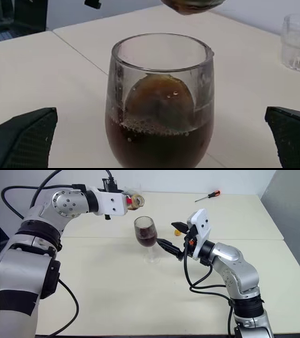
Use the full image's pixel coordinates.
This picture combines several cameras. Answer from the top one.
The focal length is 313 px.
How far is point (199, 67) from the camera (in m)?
0.178
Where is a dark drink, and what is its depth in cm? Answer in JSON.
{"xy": [158, 147], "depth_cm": 18.6}
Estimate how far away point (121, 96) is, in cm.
18.8
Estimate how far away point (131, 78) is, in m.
0.181
